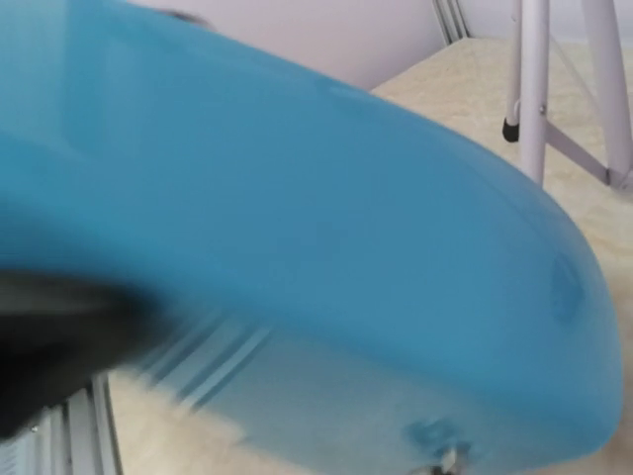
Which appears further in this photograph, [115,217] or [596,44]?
[596,44]

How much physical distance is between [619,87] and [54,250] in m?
0.323

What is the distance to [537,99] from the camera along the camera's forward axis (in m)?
0.223

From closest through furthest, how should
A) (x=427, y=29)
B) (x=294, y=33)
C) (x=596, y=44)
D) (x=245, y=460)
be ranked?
(x=596, y=44) < (x=245, y=460) < (x=294, y=33) < (x=427, y=29)

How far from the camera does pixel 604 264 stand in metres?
0.312

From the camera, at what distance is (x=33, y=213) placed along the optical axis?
6.6cm

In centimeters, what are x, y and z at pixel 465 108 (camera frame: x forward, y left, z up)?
(58.9, -18.7, 15.7)

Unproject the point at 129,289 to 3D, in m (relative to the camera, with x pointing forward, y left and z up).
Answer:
(0.074, 0.028, -0.008)

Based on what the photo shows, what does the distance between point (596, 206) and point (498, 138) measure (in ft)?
0.539

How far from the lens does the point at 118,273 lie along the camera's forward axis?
7.2 cm

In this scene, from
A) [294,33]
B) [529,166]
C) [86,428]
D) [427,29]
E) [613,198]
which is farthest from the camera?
[427,29]

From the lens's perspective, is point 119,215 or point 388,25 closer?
point 119,215

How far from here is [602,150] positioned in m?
0.408

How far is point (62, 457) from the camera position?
0.383m

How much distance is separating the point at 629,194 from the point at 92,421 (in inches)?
18.98

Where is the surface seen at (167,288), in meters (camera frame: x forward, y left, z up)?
(0.074, 0.022, -0.008)

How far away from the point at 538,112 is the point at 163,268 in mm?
210

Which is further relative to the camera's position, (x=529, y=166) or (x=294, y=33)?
(x=294, y=33)

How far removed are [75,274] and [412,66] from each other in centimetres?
80.5

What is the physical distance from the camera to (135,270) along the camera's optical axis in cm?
7.2

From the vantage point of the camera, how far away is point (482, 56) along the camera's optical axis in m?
0.705

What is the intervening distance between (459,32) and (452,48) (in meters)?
0.087

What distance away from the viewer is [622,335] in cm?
26.5
